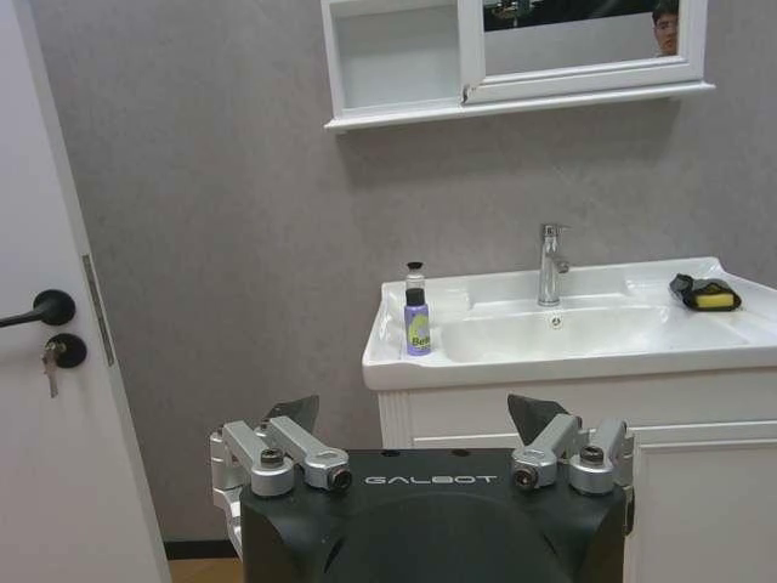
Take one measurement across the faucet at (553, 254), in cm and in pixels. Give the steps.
True size ≈ 18.8 cm
Opposite edges: (552, 305), (555, 224)
Apparent size = √((555 - 552)² + (305 - 224)²) = 81 px
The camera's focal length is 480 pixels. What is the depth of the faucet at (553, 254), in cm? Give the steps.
Distance = focal length · true size / apparent size = 480 · 18.8 / 81 = 111.4 cm
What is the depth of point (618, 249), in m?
1.14
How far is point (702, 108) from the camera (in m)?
1.05
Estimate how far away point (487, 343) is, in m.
1.07
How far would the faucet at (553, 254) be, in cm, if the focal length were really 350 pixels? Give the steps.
Distance = focal length · true size / apparent size = 350 · 18.8 / 81 = 81.2 cm
